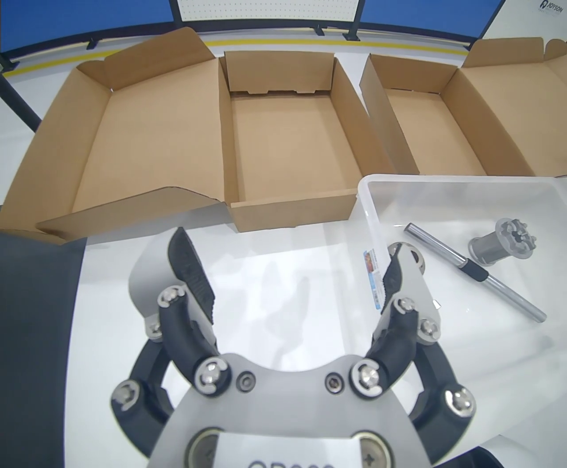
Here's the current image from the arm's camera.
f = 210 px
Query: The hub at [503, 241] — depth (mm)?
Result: I'd say 247 mm.
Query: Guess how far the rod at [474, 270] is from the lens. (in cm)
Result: It's about 27.1 cm away.
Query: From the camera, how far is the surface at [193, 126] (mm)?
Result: That's 277 mm.
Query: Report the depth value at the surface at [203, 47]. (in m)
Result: It's 0.320 m away.
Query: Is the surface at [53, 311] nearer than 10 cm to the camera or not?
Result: No.
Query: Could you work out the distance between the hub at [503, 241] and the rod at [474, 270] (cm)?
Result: Straight line: 5.0 cm.
